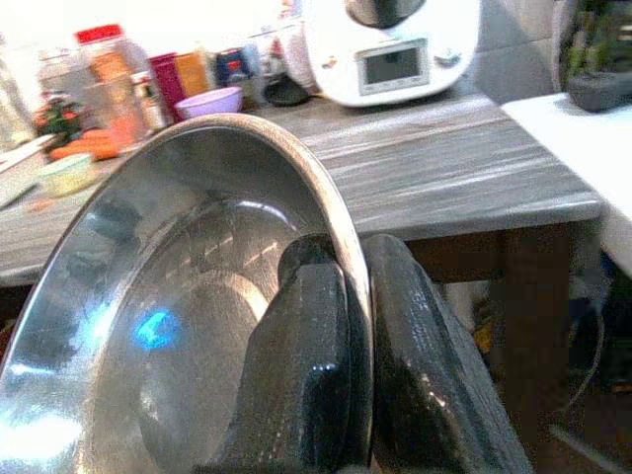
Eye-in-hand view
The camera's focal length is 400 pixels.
Q: What distance is the spot at <179, 98> from the camera at in m? Roughly is fine.
A: about 0.92 metres
Q: What distance is the spot at <197, 286> from the camera at in m? Roughly is fine.
A: about 0.16 metres
Q: What distance is the spot at <373, 113> from the camera at in m? Roughly is fine.
A: about 0.67 metres
